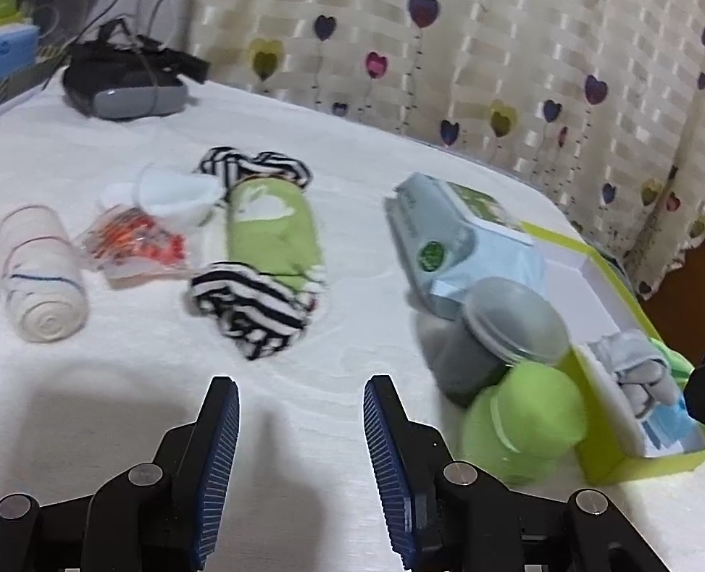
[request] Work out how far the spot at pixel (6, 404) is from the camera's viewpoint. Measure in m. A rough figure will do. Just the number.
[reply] 0.15
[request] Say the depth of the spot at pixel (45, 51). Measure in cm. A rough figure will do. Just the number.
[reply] 48
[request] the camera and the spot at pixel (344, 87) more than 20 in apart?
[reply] Yes.
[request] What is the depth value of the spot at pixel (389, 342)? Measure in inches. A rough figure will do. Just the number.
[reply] 11
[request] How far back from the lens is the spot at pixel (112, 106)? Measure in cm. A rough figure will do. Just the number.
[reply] 39
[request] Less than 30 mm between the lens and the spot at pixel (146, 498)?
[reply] No.
